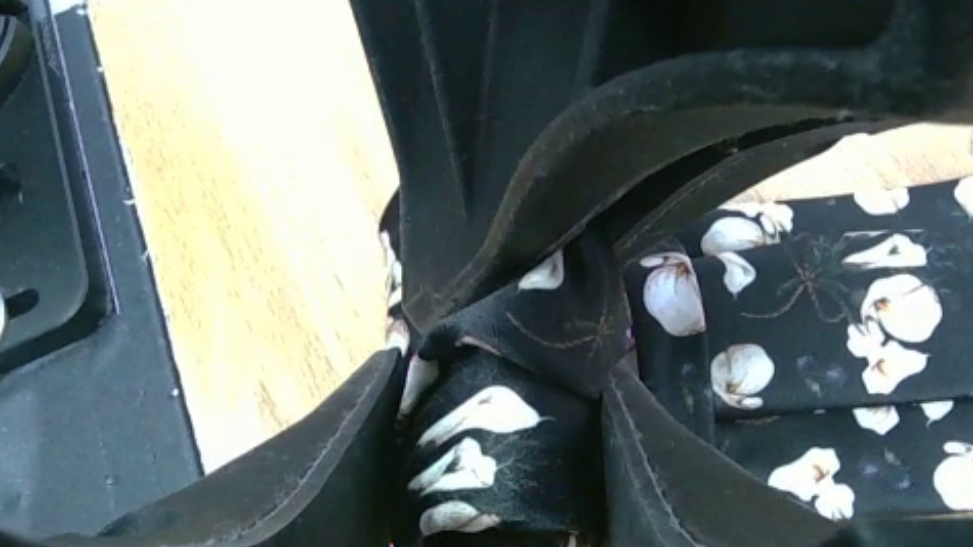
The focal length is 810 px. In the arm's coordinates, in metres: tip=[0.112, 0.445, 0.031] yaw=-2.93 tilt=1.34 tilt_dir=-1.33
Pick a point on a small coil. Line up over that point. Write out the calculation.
Small coil: pixel (498, 466)
Going straight down, the gripper lands at: (507, 397)
Offset right in the image: about 0.007 m
Offset up in the image: about -0.025 m
Image right, in the arm's axes = (cos(yaw), sin(yaw)) = (cos(-2.93), sin(-2.93)) = (-0.978, -0.210)
Image up, in the arm's axes = (-sin(yaw), cos(yaw)) = (0.210, -0.978)
Move = offset right * image right + offset up * image up = 0.007 * (-0.978, -0.210) + (-0.025) * (0.210, -0.978) = (-0.012, 0.023) m
Target = tip + move = (0.112, 0.445) + (-0.012, 0.023) = (0.100, 0.468) m
Length of the move = sqrt((-0.012)^2 + 0.023^2) = 0.026 m
Lined up before moving (within 0.02 m)? 0.026 >= 0.02, so no
